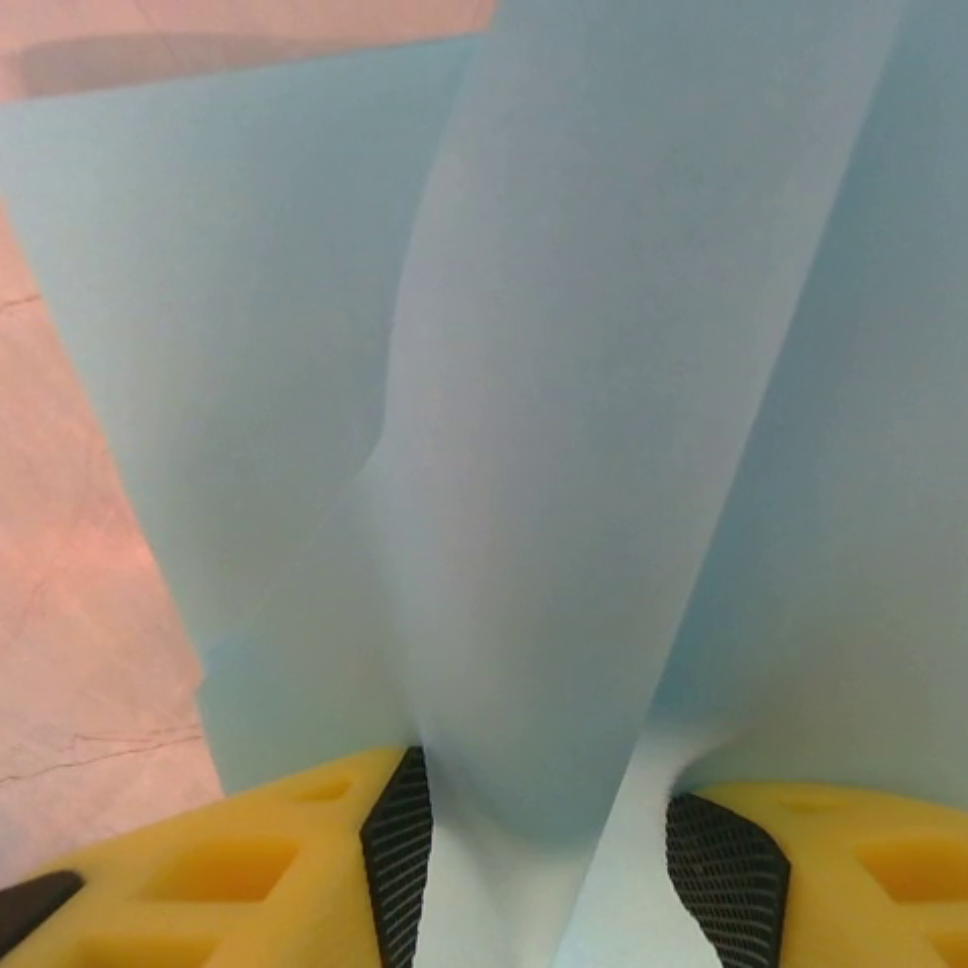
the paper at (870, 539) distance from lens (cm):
7
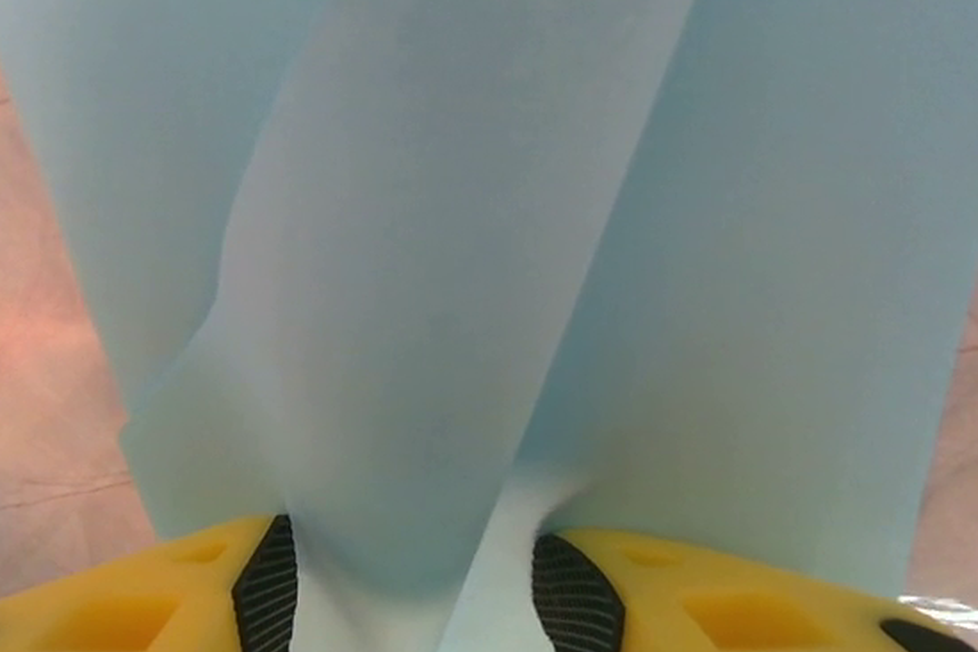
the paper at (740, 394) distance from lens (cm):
7
